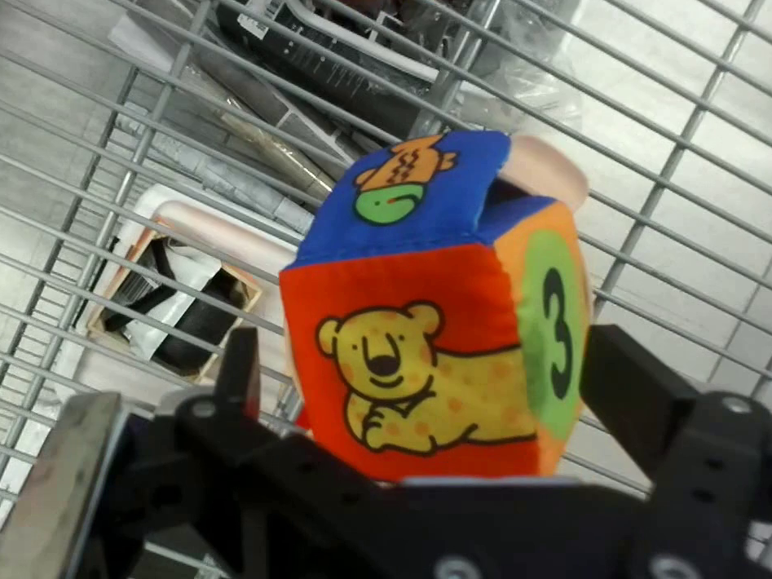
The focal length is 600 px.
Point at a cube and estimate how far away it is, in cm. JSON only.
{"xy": [419, 318], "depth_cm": 17.8}
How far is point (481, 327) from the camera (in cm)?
16.7
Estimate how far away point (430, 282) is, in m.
0.173
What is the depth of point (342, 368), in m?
0.198
